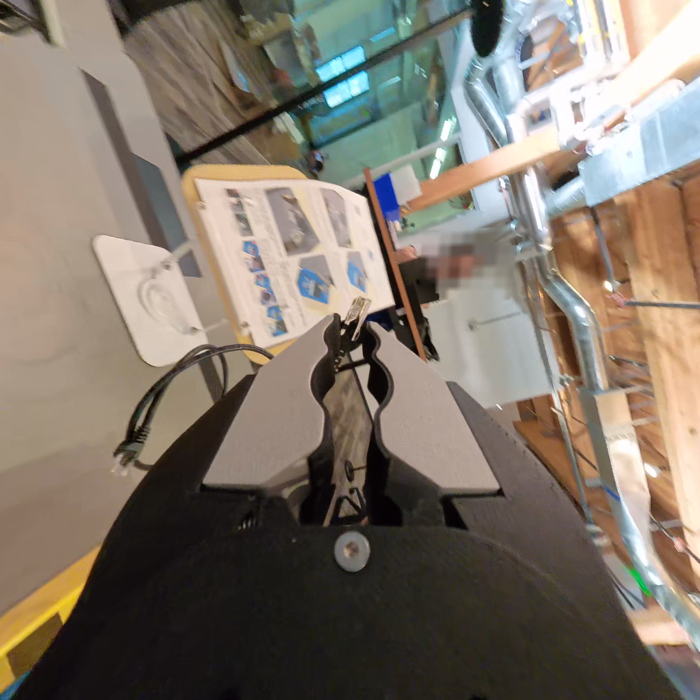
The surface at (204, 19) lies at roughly 10 feet from the camera.
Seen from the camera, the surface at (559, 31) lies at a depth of 10 feet.
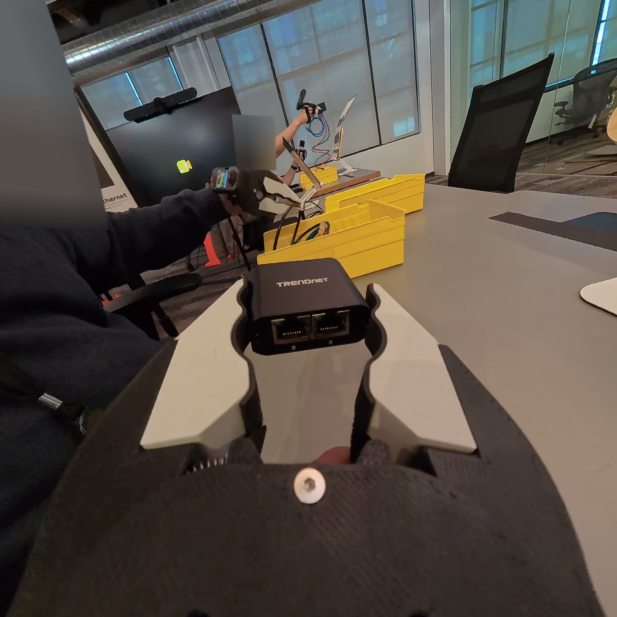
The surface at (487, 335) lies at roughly 1 foot from the camera.
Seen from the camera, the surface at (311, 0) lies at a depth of 12 feet.
